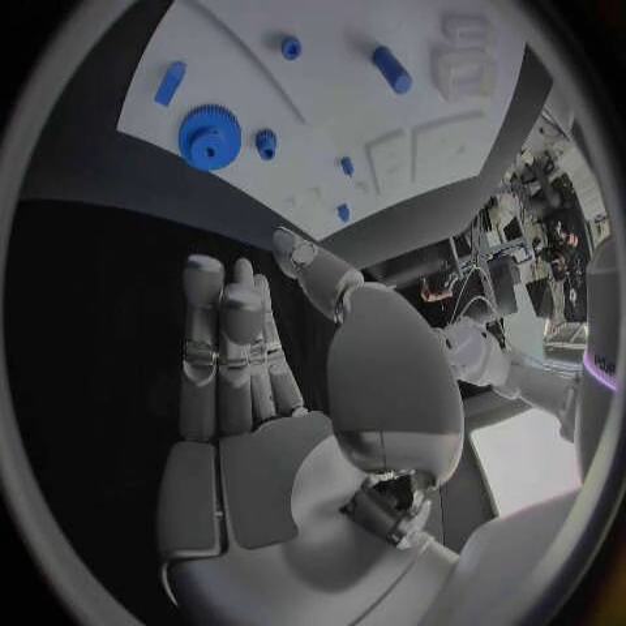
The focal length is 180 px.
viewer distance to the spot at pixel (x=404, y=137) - 0.157 meters
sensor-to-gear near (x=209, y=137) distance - 0.106 meters
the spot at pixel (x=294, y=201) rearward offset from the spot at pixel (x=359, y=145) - 0.083 meters
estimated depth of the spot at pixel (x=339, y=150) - 0.179 meters
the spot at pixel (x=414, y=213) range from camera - 0.363 meters
